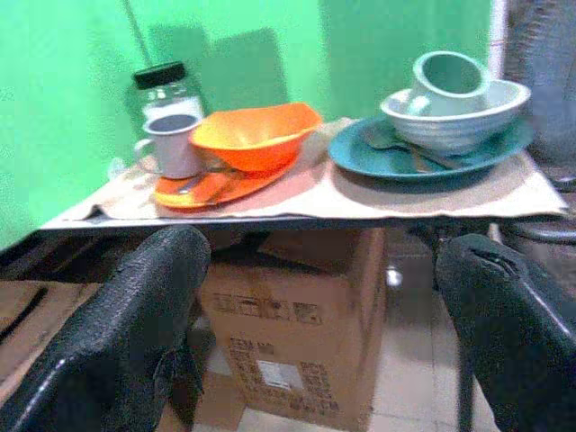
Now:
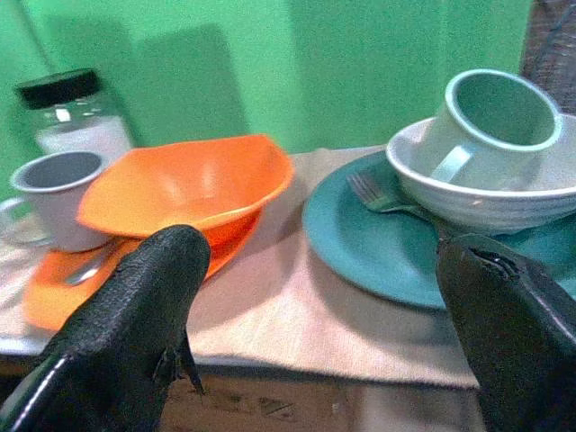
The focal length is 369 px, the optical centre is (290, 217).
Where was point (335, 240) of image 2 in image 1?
[348, 158]
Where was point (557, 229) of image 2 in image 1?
[485, 148]
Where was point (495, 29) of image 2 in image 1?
[466, 26]
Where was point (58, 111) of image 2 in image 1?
[158, 90]
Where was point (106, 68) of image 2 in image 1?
[188, 61]
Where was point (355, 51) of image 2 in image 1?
[367, 45]
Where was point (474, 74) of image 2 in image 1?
[434, 54]
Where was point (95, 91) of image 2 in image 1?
[183, 77]
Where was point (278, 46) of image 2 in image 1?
[313, 42]
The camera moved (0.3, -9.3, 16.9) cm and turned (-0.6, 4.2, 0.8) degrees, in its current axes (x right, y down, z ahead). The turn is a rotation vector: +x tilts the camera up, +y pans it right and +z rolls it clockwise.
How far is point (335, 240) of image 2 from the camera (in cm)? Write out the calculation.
Same point in image 1: (348, 158)
Lens distortion: small
Corrected for the turn = (348, 158) rotated by (0.6, -4.2, -0.8) degrees = (320, 154)
Parallax in y = 154 − 240 = -86 px
Pixels from centre = 154 − 217 = -63 px
Depth = (focal length × move down − pixels from centre × move ahead) / parallax = (369 × (-9.3) − (-63) × 16.9) / (-86) = (-3431.7 − (-1064.7)) / (-86) = -2367 / (-86) = 27.5 cm
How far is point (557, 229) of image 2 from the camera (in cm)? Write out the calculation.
Same point in image 1: (485, 148)
Lens distortion: small
Corrected for the turn = (485, 148) rotated by (0.6, -4.2, -0.8) degrees = (451, 144)
Parallax in x = 451 − 557 = -106 px
Pixels from centre = 451 − 290 = 161 px
Depth = (focal length × move right − pixels from centre × move ahead) / parallax = (369 × 0.3 − 161 × 16.9) / (-106) = (110.7 − 2720.9) / (-106) = -2610.2 / (-106) = 24.6 cm
